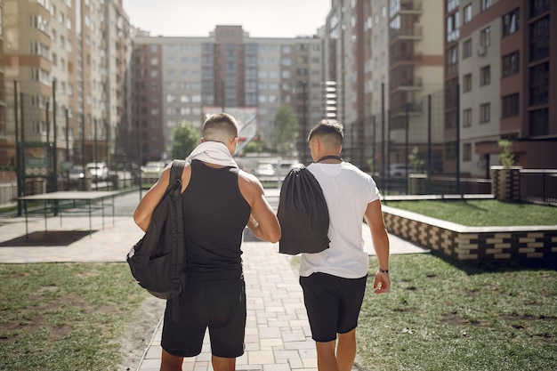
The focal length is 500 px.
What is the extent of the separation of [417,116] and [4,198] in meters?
23.7

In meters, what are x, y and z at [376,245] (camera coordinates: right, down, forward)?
(0.65, 0.40, 3.31)

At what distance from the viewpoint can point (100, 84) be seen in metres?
67.8

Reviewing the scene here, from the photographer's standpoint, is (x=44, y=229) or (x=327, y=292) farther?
(x=44, y=229)

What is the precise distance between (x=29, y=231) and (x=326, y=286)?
36.9ft

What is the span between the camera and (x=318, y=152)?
3.27 metres

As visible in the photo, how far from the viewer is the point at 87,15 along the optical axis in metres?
59.6

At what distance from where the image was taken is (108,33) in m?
69.8

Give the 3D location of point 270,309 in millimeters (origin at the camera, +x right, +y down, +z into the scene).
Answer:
(-87, 1421, 5715)

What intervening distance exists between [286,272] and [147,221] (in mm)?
5091

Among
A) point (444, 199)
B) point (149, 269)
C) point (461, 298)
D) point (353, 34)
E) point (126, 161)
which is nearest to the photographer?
point (149, 269)

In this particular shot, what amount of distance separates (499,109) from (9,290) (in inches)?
1281

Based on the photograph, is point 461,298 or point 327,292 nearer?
point 327,292

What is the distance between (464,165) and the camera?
37.0m

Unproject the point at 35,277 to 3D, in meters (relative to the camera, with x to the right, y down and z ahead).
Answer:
(-3.51, 1.32, 7.17)

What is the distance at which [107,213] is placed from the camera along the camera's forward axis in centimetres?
1703

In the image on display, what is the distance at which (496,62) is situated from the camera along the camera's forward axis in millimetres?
33062

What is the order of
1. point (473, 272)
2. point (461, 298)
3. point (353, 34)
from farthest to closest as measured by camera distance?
point (353, 34)
point (473, 272)
point (461, 298)

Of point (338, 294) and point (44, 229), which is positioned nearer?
point (338, 294)

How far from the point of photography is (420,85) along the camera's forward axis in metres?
50.8

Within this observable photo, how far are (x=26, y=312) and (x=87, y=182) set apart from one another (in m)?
18.4

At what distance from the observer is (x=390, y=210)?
38.3 feet

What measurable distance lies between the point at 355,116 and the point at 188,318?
203 ft
